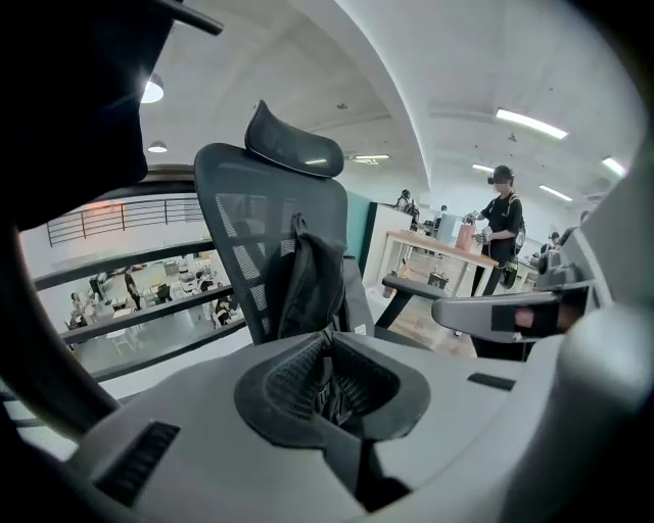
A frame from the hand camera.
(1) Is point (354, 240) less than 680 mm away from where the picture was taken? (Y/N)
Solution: N
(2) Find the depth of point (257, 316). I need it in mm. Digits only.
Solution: 289
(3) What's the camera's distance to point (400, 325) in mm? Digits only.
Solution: 1301
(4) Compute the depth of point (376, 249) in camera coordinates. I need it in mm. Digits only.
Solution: 1277
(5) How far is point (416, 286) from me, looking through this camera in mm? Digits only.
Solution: 506
